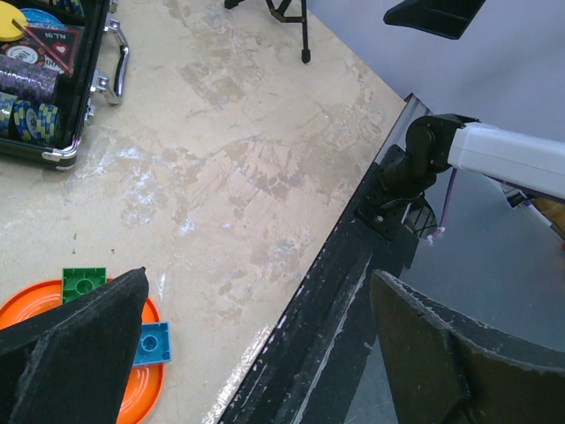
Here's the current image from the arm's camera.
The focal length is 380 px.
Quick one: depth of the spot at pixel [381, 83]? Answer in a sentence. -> From the lens, the spot at pixel [381, 83] is about 77.0 centimeters away.
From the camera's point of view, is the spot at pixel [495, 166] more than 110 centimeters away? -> no
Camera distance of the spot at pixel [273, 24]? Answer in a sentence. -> From the viewpoint of this photo, the spot at pixel [273, 24] is 66.9 centimeters away.
